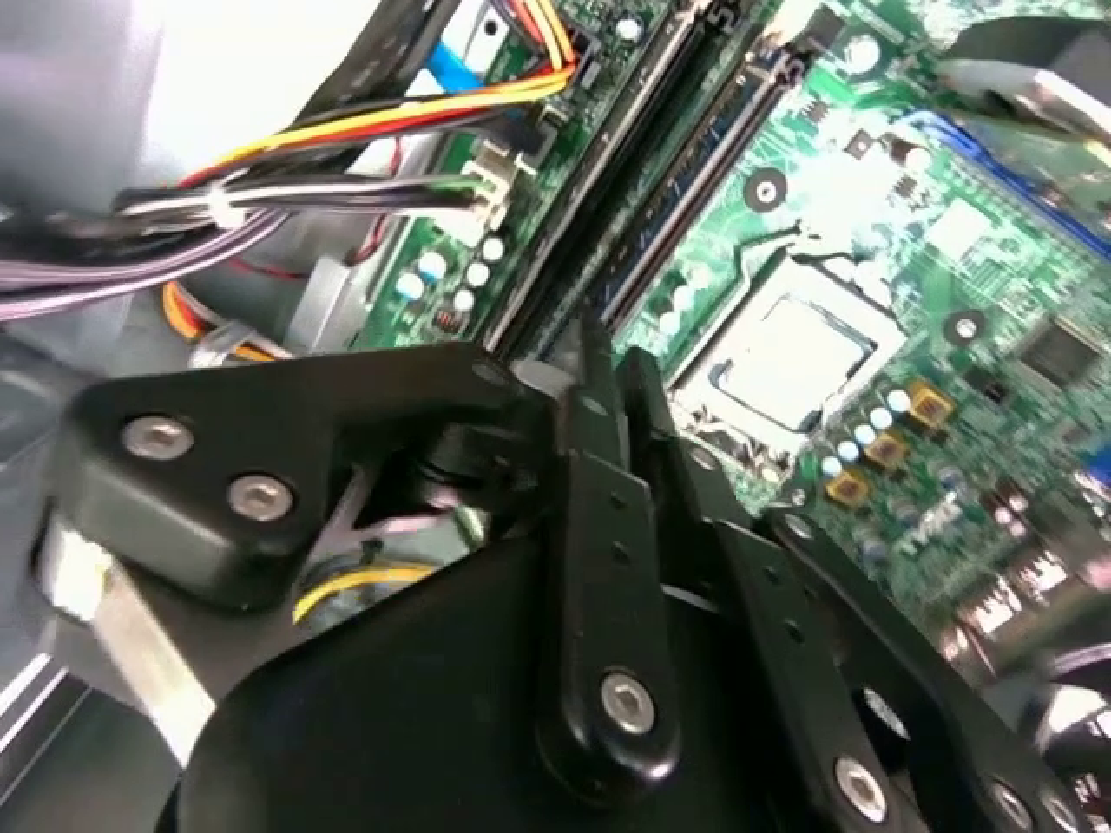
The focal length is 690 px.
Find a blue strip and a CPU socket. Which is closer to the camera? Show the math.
Blue strip: pixel (448, 70), depth ≈ 14.5 cm
CPU socket: pixel (795, 347), depth ≈ 20.5 cm
Compare the depths: 14.5 < 20.5
Answer: blue strip
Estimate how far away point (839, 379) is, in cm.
21.0
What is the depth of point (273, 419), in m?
0.083
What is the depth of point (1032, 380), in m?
0.211
